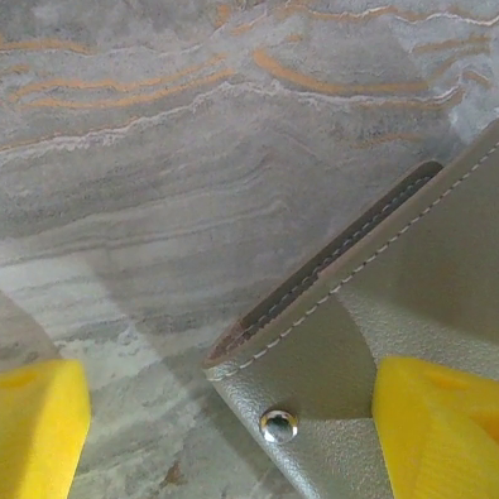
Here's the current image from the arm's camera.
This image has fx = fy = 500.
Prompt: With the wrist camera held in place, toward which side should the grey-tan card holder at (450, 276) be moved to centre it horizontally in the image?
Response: left

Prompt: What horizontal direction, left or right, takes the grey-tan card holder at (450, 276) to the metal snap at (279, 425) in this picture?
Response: left

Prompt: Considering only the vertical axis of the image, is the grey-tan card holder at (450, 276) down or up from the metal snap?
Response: up

